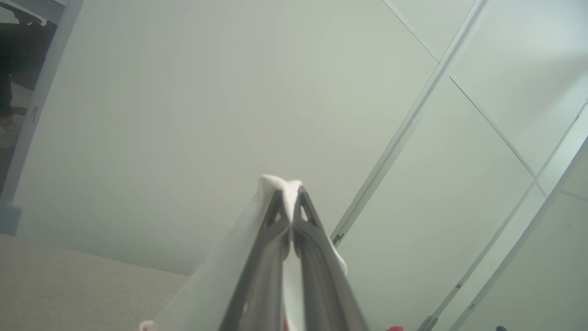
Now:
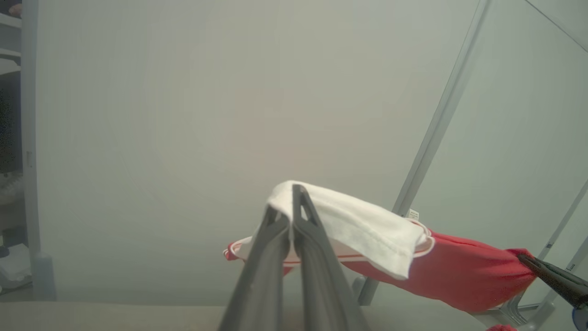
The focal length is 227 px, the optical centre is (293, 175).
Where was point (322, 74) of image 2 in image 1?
[300, 116]
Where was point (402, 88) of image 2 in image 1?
[359, 137]
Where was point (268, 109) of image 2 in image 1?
[254, 135]
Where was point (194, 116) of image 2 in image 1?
[194, 129]
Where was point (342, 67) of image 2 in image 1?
[316, 114]
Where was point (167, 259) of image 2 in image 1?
[141, 246]
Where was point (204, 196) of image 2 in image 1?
[187, 196]
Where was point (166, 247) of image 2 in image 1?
[142, 235]
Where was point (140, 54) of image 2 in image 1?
[163, 76]
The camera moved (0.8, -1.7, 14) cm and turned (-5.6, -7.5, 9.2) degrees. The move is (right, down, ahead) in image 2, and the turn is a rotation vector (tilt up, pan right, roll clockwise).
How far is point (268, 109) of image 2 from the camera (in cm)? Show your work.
In image 1: (254, 135)
Lens distortion: small
Without the rotation = (254, 135) rotated by (5.6, 7.5, -9.2) degrees = (276, 117)
Parallax in x = 276 - 268 = 8 px, too small to triangulate
Depth by eye ≈ 53.8 cm
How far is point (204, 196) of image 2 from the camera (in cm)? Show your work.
In image 1: (187, 196)
Lens distortion: small
Without the rotation = (187, 196) rotated by (5.6, 7.5, -9.2) degrees = (224, 187)
Parallax in x = 224 - 204 = 20 px
Pixels from centre = 224 - 293 = -69 px
Depth = (focal length · move right - pixels from centre · move ahead) / parallax = (227 · 0.8 - (-69) · 14) / 20 = (181.6 - (-966)) / 20 = 1147.6 / 20 = 57.4 cm
